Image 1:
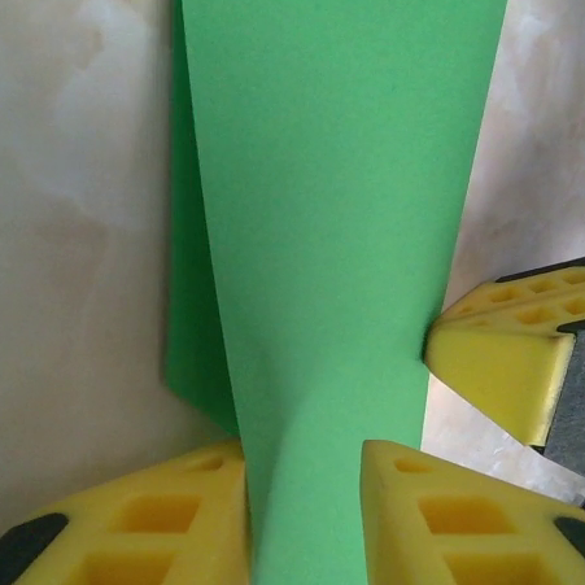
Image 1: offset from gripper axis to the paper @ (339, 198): right by 1 centimeter; up by 4 centimeters
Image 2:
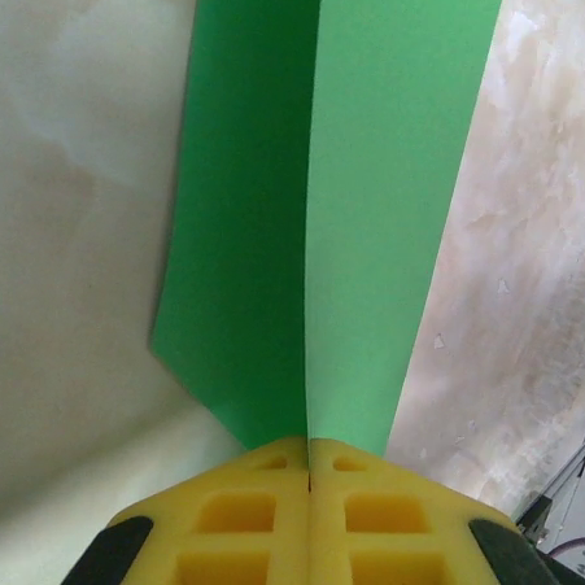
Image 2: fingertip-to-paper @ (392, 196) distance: 7 centimeters
